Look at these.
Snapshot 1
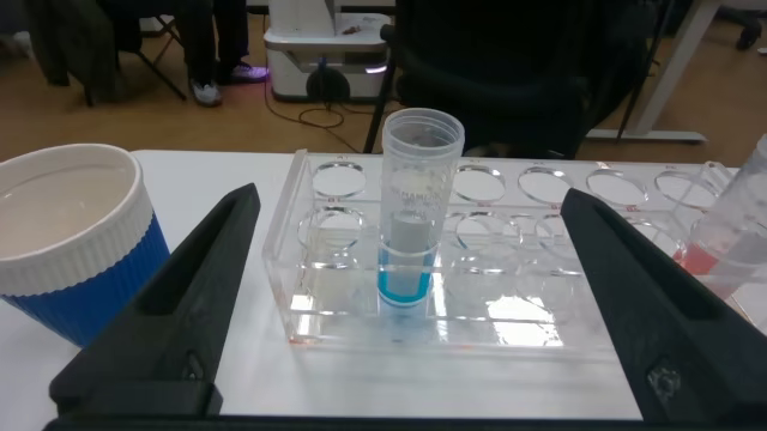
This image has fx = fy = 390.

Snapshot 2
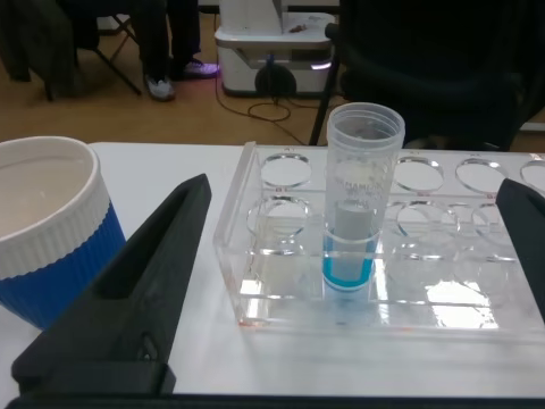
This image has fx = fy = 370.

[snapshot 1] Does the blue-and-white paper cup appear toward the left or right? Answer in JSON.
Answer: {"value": "left"}
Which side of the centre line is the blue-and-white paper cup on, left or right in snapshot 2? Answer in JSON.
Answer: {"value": "left"}
